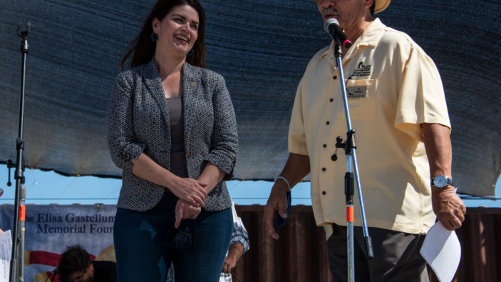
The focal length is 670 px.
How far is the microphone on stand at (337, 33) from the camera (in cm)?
256.6
